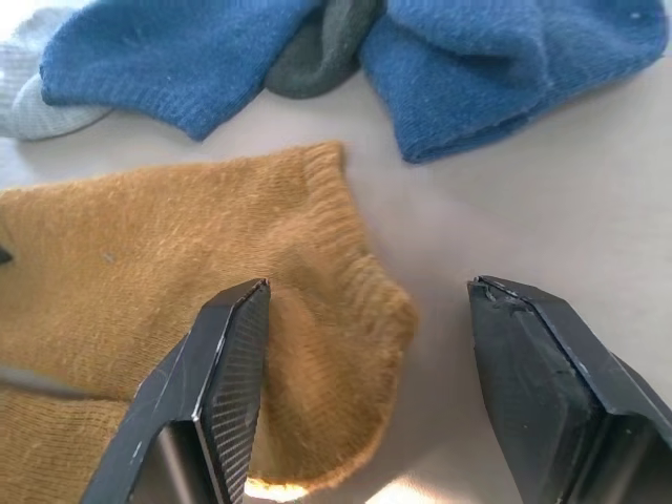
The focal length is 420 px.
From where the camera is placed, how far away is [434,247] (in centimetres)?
10.7

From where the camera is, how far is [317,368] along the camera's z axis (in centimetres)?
9.4

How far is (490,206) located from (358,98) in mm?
61

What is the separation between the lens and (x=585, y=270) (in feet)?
0.323

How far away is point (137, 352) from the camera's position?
107 millimetres

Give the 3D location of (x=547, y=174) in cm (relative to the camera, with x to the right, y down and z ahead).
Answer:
(5.9, -2.1, 11.2)

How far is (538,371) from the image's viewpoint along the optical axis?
0.065 m

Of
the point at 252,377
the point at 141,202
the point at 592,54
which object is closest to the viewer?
the point at 252,377

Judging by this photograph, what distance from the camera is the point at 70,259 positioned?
0.130m

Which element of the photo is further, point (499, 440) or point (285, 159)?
point (285, 159)

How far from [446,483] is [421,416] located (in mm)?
13

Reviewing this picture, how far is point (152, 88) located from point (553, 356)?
16.5 cm

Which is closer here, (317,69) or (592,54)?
(592,54)

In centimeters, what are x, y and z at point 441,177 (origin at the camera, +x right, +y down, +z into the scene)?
(3.2, -2.1, 11.8)

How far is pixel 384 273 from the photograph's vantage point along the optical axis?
101 mm

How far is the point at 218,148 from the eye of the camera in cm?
14.6

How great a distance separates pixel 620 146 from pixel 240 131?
11.7cm

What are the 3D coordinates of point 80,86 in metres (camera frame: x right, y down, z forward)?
(-0.101, -0.067, 0.166)

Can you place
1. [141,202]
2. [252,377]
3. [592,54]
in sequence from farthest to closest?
[141,202] > [592,54] > [252,377]

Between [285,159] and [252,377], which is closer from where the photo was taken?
[252,377]

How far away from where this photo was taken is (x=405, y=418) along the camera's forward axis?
87 millimetres

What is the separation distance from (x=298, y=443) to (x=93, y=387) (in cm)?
5.8

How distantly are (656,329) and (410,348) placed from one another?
5.3 centimetres
